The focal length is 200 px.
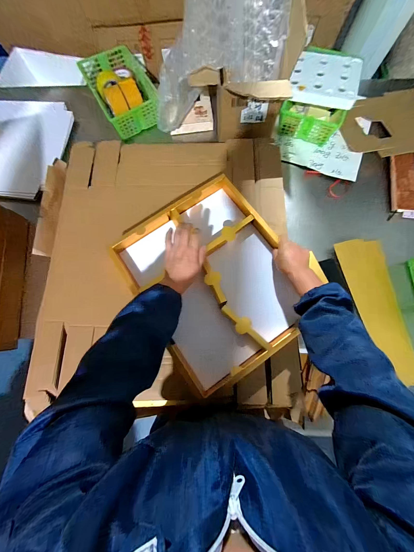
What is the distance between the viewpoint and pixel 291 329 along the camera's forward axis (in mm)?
484

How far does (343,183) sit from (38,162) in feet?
3.760

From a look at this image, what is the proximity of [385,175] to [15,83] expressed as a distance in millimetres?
1842

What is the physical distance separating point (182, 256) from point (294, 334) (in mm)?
303

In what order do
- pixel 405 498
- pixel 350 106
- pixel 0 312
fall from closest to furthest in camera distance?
pixel 405 498
pixel 0 312
pixel 350 106

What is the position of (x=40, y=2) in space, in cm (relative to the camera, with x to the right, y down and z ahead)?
(-81.8, -134.5, 100.1)

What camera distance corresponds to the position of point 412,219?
680 mm

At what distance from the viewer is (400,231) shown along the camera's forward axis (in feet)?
2.232

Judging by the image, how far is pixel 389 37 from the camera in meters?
0.795

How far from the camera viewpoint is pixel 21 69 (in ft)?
3.562

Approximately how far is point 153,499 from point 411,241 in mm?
917

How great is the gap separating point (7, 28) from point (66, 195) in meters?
1.224

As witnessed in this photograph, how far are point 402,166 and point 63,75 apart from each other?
70.22 inches

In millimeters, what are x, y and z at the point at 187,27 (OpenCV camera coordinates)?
(-56, -711, 583)

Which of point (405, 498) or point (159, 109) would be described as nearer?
point (405, 498)

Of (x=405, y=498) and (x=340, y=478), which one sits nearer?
(x=405, y=498)

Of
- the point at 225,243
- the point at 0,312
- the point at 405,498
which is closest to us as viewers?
the point at 405,498

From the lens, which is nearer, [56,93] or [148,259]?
[148,259]

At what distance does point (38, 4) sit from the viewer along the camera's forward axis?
1003mm

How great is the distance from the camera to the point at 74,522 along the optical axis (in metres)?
0.162

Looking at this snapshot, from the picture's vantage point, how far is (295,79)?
2.237ft

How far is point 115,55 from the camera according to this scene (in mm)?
800

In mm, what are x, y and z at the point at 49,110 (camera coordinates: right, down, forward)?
(-616, -649, 798)
